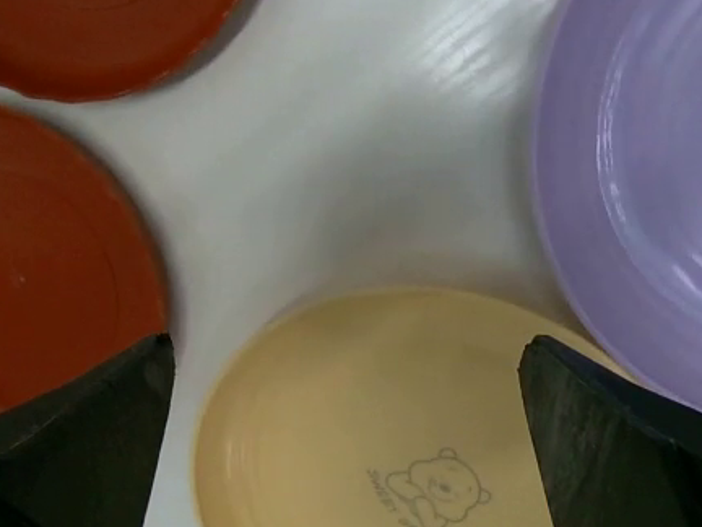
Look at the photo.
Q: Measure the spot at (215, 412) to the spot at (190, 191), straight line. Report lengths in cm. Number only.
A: 9.4
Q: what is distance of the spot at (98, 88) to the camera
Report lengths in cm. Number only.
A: 24.2
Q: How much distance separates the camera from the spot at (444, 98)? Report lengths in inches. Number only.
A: 8.7
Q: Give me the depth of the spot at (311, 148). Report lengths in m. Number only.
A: 0.239
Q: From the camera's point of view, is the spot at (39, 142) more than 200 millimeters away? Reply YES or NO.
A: YES
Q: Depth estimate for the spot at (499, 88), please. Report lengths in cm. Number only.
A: 21.5
